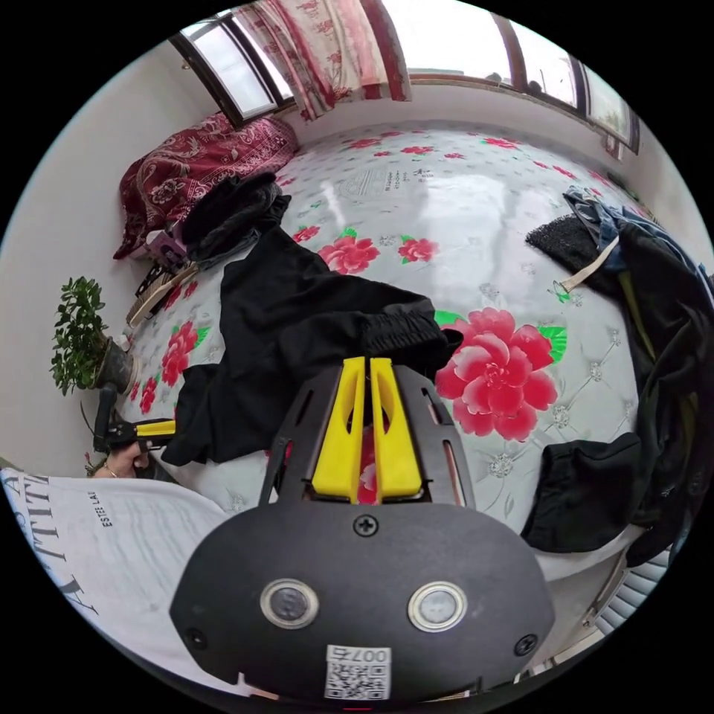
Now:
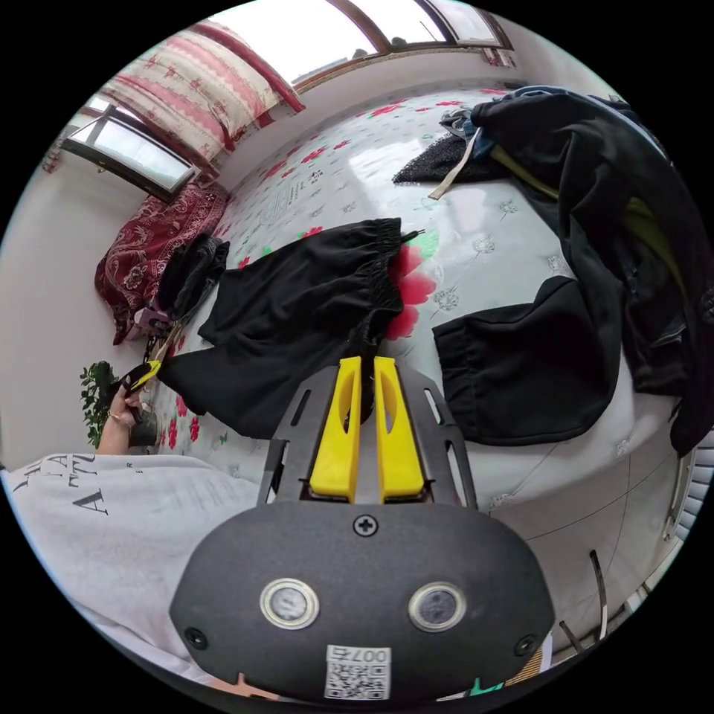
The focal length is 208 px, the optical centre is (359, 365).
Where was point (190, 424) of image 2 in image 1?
[175, 400]
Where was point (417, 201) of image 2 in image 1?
[550, 281]
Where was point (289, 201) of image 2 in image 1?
[386, 186]
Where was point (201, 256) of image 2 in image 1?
[257, 199]
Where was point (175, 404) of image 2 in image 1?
[162, 363]
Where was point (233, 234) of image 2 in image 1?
[298, 191]
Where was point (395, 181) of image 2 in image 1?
[527, 239]
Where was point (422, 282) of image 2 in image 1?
[546, 386]
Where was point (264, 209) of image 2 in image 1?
[347, 180]
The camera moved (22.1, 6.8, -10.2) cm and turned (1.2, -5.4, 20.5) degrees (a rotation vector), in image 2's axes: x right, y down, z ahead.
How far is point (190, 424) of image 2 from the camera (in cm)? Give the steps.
In image 1: (175, 400)
Lens distortion: too large to triangulate
Depth by eye ~ 62.2 cm
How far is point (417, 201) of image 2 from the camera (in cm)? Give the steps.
In image 1: (550, 281)
Lens distortion: too large to triangulate
Depth by eye ~ 39.0 cm
